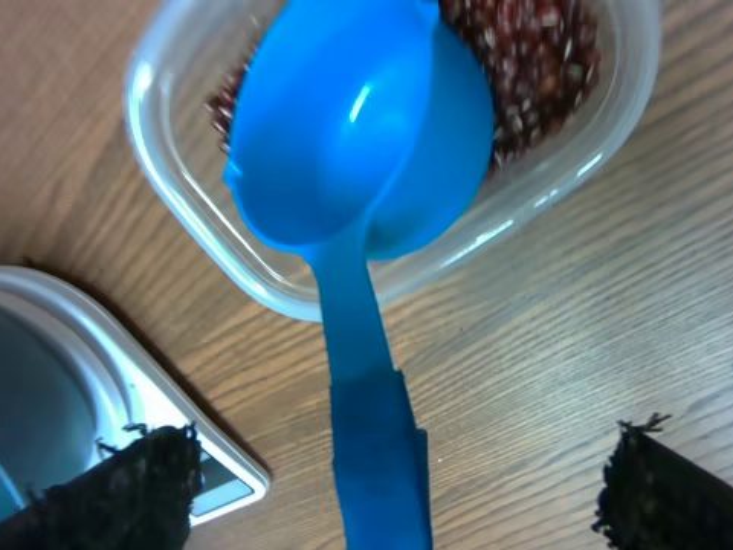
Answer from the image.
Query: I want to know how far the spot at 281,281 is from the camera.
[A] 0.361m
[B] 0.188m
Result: [B] 0.188m
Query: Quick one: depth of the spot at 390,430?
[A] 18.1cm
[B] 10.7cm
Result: [B] 10.7cm
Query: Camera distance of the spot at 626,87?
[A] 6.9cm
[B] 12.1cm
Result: [B] 12.1cm
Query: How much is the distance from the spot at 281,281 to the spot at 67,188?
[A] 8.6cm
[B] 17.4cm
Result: [B] 17.4cm
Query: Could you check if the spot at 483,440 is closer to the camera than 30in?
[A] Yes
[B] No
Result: [A] Yes
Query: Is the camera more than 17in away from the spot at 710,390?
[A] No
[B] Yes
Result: [A] No
